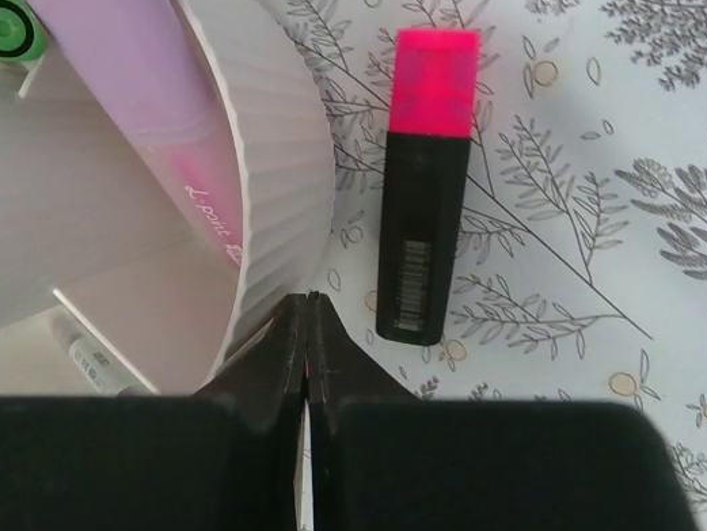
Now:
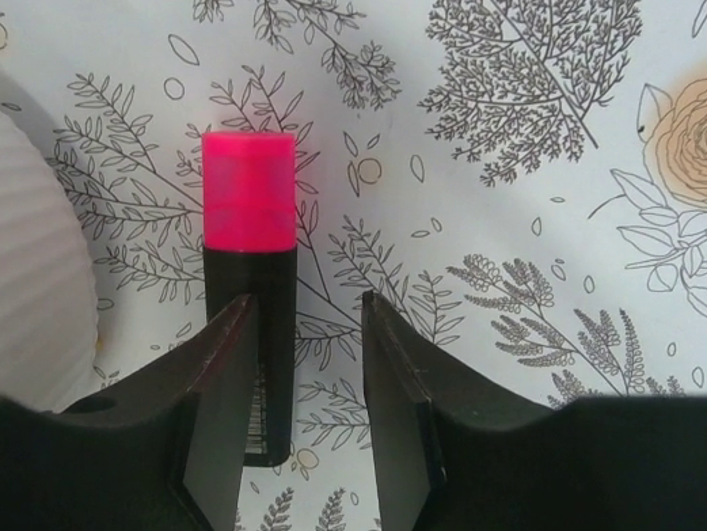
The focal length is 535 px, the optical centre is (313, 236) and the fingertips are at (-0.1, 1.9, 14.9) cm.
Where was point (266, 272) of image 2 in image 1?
[444, 156]
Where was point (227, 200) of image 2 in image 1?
[414, 89]
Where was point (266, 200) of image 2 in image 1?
[449, 90]
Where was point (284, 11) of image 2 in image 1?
out of view
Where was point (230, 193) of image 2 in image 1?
[417, 83]
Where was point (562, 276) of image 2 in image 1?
out of view
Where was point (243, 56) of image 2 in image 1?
out of view
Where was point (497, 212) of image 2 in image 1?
[674, 116]
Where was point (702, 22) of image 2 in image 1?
out of view
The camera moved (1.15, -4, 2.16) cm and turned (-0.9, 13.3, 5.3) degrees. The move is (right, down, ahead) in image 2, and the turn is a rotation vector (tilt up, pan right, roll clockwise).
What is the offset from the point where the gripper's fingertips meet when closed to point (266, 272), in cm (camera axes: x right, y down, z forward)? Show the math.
Match in image 1: (444, 156)
Lens distortion: small
Corrected for the turn = (444, 156) rotated by (0.9, -13.3, -5.3) degrees = (310, 144)
Shift in y = 144 - 272 = -128 px
Pixels from centre = 144 - 236 = -92 px
Depth = (focal length × move down - pixels from centre × move ahead) / shift = (535 × (-4) - (-92) × 2.16) / (-128) = (-2140 - (-198.72)) / (-128) = -1941.28 / (-128) = 15.2 cm
Right of the camera = (x - centre x) × depth / focal length = (266 - 313) × 15.2 / 535 = -1.3 cm
Down from the camera = (y - centre y) × depth / focal length = (272 - 236) × 15.2 / 535 = 1.0 cm
From the fingertips = (right, down, depth) - fingertips = (-1.3, 1.0, 15.2) - (-0.1, 1.9, 14.9) = (-1.2, -0.9, 0.3) cm
Is that point where the fingertips would close? maybe
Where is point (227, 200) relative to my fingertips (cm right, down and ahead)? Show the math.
Match in image 1: (414, 89)
Lens distortion: small
Corrected for the turn = (414, 89) rotated by (0.9, -13.3, -5.3) degrees = (275, 79)
Shift in y = 79 - 200 = -121 px
Pixels from centre = 79 - 236 = -157 px
Depth = (focal length × move down - pixels from centre × move ahead) / shift = (535 × (-4) - (-157) × 2.16) / (-121) = (-2140 - (-339.12)) / (-121) = -1800.88 / (-121) = 14.9 cm
Right of the camera = (x - centre x) × depth / focal length = (227 - 313) × 14.9 / 535 = -2.4 cm
Down from the camera = (y - centre y) × depth / focal length = (200 - 236) × 14.9 / 535 = -1.0 cm
From the fingertips = (right, down, depth) - fingertips = (-2.4, -1.0, 14.9) - (-0.1, 1.9, 14.9) = (-2.3, -2.9, 0.0) cm
Is that point where the fingertips would close? no
